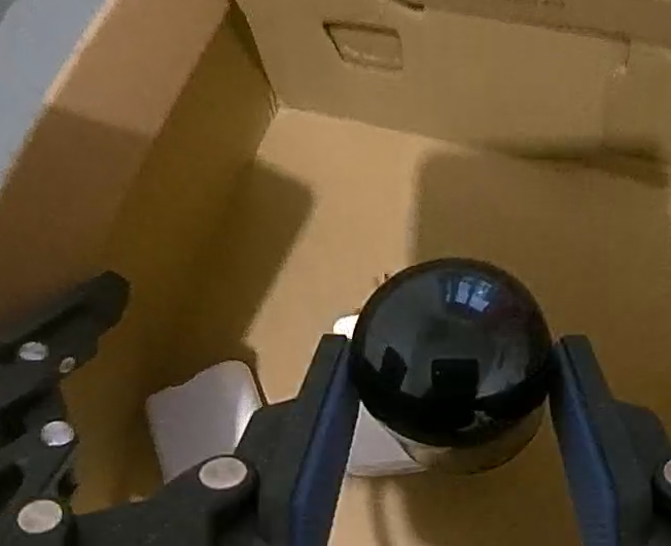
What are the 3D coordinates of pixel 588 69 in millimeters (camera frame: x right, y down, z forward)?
(75, -61, 173)

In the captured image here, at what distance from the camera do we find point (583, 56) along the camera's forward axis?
6.64 inches

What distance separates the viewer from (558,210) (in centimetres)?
21.9

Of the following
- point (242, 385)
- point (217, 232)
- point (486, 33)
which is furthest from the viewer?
point (217, 232)

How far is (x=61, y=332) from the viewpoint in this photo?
166 mm

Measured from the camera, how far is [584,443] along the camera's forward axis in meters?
0.09

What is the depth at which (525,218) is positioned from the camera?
0.22 m

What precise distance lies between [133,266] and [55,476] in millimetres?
97

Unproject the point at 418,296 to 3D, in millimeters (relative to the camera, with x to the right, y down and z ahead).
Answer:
(15, 4, 112)

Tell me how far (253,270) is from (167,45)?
94mm

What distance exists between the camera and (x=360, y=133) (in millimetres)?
255

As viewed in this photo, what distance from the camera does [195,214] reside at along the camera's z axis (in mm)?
236

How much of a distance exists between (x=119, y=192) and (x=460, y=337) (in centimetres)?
12.5

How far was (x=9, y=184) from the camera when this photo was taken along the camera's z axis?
0.16 metres

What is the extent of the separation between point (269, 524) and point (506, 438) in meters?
0.05

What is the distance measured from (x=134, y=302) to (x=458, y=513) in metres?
0.13

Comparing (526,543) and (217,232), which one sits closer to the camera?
(526,543)

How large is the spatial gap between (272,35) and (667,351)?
0.595ft

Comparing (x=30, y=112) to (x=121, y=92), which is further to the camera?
(x=30, y=112)

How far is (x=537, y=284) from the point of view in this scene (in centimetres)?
21.3

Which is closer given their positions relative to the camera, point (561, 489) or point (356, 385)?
point (356, 385)

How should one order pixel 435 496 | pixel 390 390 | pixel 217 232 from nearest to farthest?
pixel 390 390 < pixel 435 496 < pixel 217 232

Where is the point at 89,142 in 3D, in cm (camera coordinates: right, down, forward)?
(-7.4, -3.6, 17.5)
